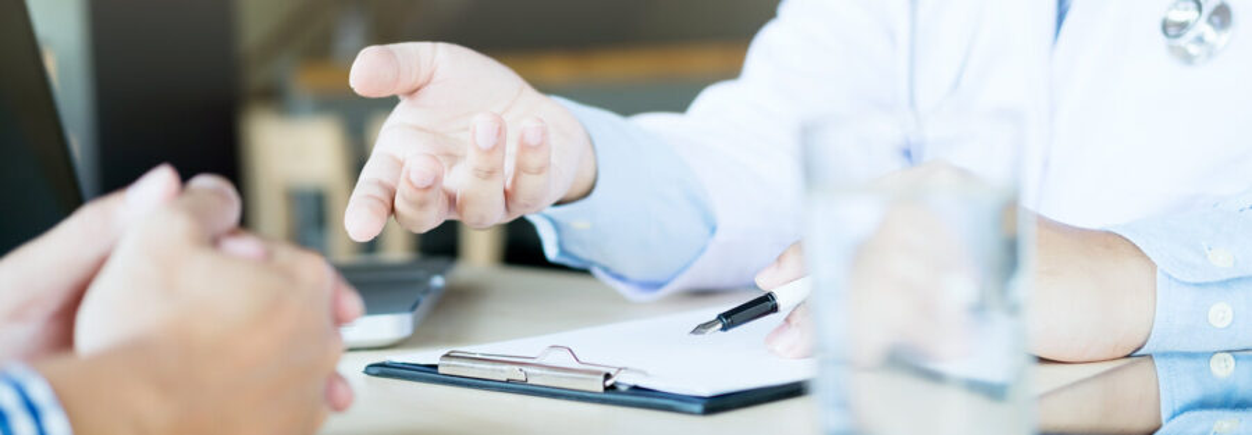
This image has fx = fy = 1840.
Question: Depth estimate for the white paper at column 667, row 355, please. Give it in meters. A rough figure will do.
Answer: 1.09m

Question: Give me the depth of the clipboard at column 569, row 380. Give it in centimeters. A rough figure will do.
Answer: 101cm

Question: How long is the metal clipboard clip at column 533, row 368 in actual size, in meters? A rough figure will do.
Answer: 0.11m

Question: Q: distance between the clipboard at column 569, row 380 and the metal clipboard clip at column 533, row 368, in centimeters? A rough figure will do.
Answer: 3cm

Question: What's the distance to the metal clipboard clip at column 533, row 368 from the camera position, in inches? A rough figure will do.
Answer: 41in

